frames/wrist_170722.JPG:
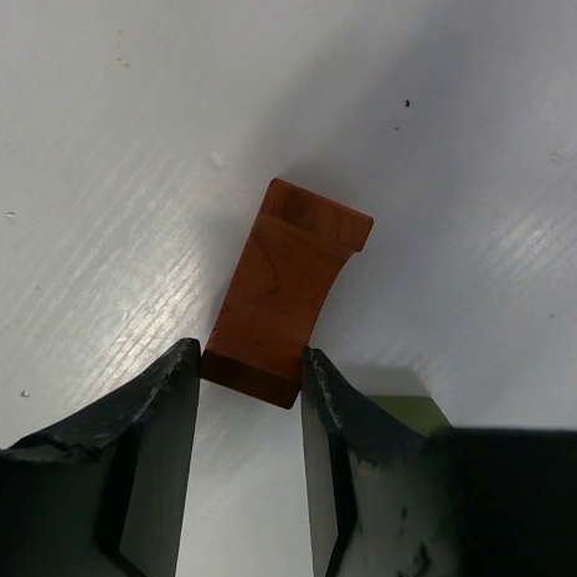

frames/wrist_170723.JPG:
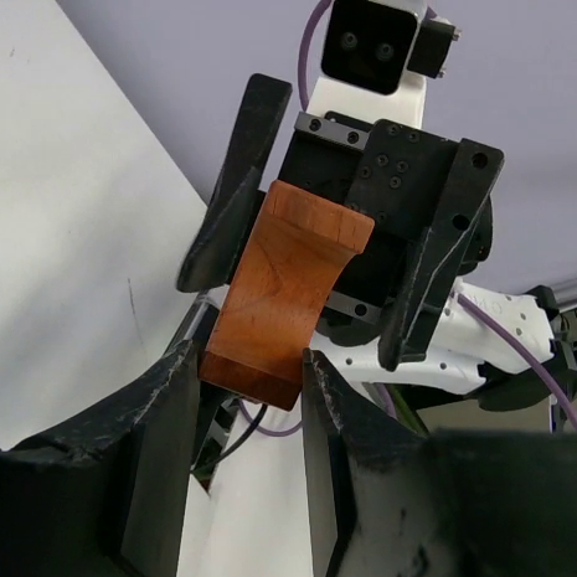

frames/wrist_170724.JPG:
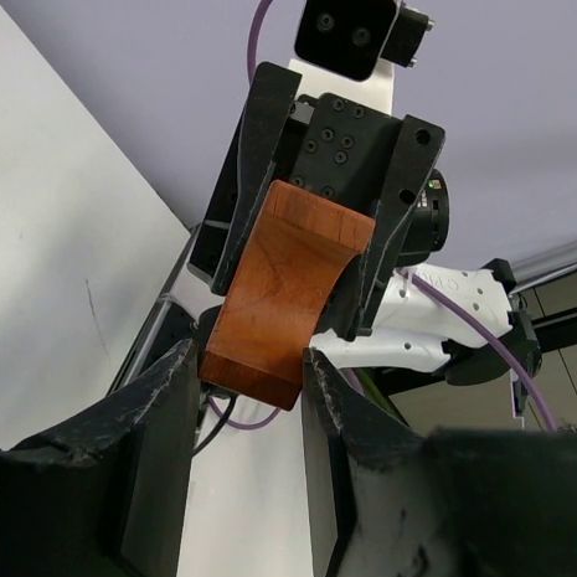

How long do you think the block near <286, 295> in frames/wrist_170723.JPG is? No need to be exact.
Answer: 6 cm
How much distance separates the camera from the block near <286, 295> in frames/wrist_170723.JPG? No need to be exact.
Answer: 15 cm
